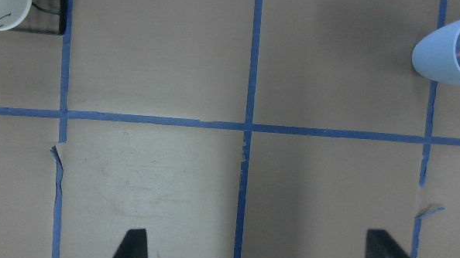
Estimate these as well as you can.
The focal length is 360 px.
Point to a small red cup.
Not found.
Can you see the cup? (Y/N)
Y.
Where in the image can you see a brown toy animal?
Not found.
